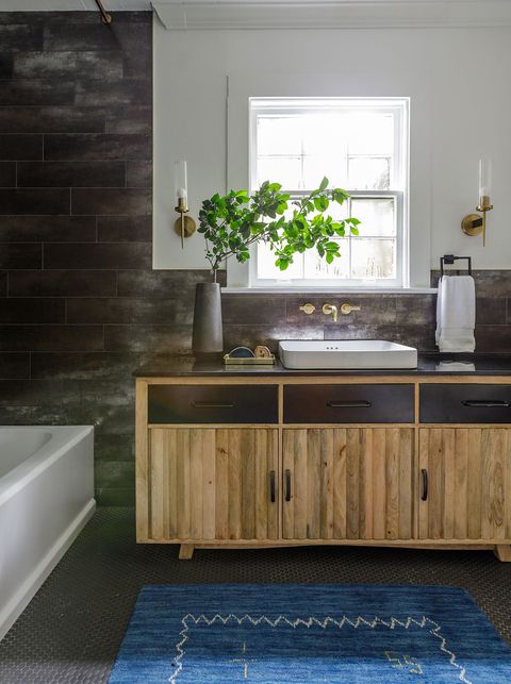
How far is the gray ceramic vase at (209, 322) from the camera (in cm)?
265.0
